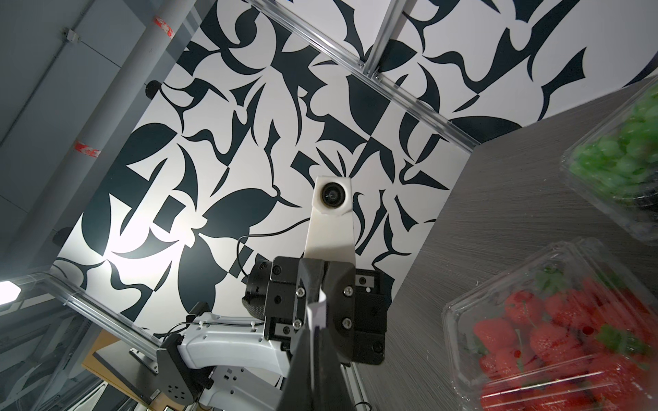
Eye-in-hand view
How far off is the sheet at pixel column 317, row 309 from whoever took this picture?
96mm

Estimate the real-world distance between the sheet at pixel column 317, row 309 and point column 156, row 245.
772mm

Find the distance between point column 550, row 133 and the camera.
465mm

Estimate the distance between the camera and point column 393, row 67.
668mm

Is distance camera to point column 156, row 245 smaller than 300mm?
Nope

Report the point-to-point distance between point column 550, row 133 and point column 143, row 167.
1028mm

Point column 77, row 33 is how far from point column 393, row 67?
2861mm

Taking point column 143, row 167 as the reference, how far behind it is point column 77, row 33 in depth?
1301mm

